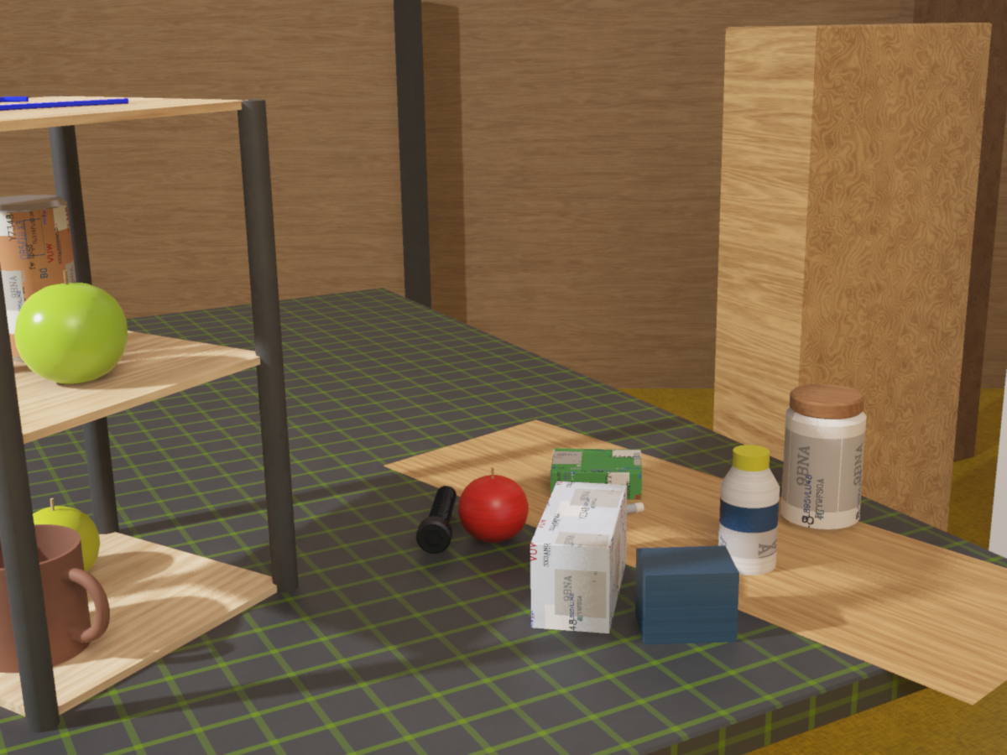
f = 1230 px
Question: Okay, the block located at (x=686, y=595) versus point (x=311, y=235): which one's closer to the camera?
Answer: block located at (x=686, y=595)

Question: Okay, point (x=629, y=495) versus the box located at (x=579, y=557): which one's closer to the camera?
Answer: box located at (x=579, y=557)

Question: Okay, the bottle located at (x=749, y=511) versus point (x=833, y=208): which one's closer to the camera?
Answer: bottle located at (x=749, y=511)

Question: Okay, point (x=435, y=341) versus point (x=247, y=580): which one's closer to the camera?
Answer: point (x=247, y=580)

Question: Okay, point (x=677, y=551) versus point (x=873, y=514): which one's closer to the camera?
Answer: point (x=677, y=551)

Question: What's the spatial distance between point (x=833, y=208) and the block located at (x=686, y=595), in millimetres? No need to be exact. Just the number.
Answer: 1492

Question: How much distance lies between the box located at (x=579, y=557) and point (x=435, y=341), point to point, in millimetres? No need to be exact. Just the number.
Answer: 928

